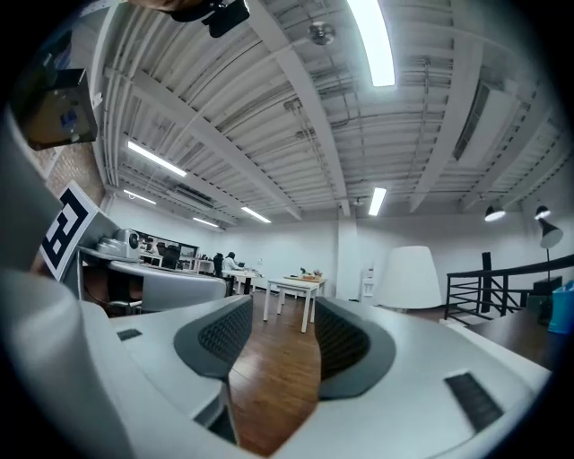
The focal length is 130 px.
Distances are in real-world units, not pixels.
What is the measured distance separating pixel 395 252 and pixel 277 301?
379.2cm

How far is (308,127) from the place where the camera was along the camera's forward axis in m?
1.730

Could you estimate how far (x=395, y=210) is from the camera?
3296 millimetres

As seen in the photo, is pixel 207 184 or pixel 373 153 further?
pixel 207 184

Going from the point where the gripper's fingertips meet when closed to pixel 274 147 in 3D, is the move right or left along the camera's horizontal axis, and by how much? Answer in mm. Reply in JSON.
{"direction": "left", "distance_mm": 184}

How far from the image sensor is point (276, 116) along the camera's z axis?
1.595 m

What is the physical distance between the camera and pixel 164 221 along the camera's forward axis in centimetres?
424.8

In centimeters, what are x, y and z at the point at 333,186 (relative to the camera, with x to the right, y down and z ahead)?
(114.8, -101.0, 310.1)

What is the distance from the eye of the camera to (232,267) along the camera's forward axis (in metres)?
3.694

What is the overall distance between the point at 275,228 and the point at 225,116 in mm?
3953

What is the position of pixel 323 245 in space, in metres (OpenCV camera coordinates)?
(1.184, 0.554, 4.160)

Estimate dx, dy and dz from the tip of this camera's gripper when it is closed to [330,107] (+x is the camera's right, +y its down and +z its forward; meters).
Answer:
(0.588, -1.621, 1.259)

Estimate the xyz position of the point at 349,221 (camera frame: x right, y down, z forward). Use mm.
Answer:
(1871, -171, 3766)

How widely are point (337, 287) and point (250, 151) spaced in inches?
152.47

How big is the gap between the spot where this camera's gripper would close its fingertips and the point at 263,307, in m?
3.296

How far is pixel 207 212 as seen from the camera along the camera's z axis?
16.409 feet

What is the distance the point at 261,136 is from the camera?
6.442ft

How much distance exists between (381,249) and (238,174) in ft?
13.911

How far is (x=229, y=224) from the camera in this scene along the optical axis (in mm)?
6277

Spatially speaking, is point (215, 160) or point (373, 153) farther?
point (215, 160)

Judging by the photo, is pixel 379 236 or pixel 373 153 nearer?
pixel 373 153

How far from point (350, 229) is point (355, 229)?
154 millimetres

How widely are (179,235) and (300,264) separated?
4.904 m

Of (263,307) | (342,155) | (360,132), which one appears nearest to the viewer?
(360,132)

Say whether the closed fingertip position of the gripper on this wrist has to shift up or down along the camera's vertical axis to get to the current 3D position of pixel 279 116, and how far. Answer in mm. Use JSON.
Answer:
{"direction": "up", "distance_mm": 1630}

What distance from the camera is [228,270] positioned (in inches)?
136.61

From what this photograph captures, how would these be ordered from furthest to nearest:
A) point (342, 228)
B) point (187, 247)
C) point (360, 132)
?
point (187, 247) → point (342, 228) → point (360, 132)
